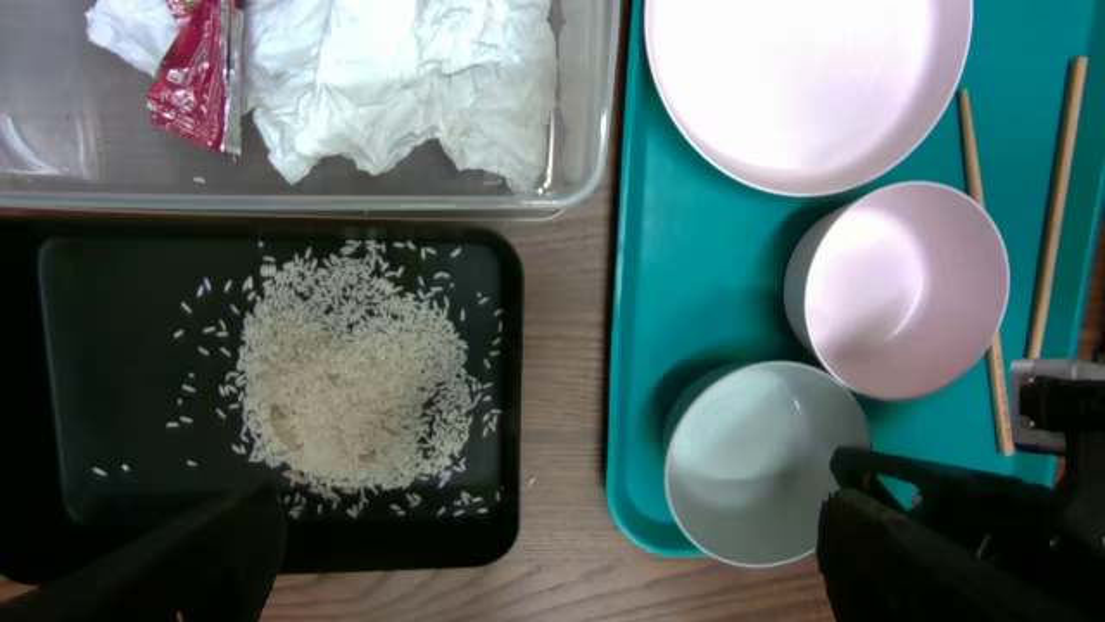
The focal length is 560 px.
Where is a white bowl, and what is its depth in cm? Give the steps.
Pixel: (807, 83)
Edge pixels: (662, 97), (950, 97)
Size in the image = 950 − 662 = 288 px
Actual size ≈ 16.8 cm
Depth = focal length × actual size / size in the image = 560 × 16.8 / 288 = 32.7 cm
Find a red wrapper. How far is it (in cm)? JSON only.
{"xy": [194, 104], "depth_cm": 25.0}
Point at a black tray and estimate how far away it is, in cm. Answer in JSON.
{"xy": [116, 270], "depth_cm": 30.3}
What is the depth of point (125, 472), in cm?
32.0
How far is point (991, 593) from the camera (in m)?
0.061
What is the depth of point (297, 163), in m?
0.286
